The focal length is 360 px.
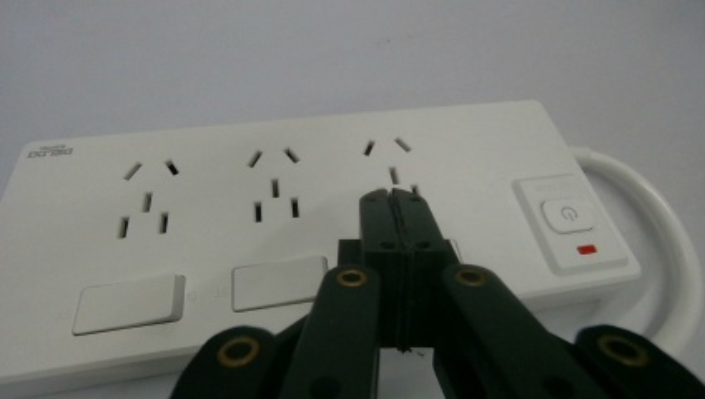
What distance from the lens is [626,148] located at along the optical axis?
182 mm

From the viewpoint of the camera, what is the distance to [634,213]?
0.16 meters

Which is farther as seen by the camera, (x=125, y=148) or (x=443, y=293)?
(x=125, y=148)

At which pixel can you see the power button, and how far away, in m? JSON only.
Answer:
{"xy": [567, 215], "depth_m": 0.129}

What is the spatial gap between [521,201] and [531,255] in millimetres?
21

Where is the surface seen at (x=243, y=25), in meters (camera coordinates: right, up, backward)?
(-0.067, 0.107, -0.221)

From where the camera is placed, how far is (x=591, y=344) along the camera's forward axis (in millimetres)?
58

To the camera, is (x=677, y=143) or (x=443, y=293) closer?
(x=443, y=293)

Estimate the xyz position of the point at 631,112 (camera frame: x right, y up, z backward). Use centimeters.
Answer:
(15.3, 4.8, -19.7)

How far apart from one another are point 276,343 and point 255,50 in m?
0.19

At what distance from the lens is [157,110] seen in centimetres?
18.0

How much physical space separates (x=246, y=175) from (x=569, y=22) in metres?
0.24

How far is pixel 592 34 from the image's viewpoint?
0.770ft

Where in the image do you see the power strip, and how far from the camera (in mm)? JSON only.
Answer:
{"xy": [207, 218], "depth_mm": 123}

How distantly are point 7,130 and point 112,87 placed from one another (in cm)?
4.9

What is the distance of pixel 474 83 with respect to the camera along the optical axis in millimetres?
202

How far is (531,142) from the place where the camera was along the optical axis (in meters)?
0.15

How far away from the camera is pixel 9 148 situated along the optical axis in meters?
0.16

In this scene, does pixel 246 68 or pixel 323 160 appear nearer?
pixel 323 160
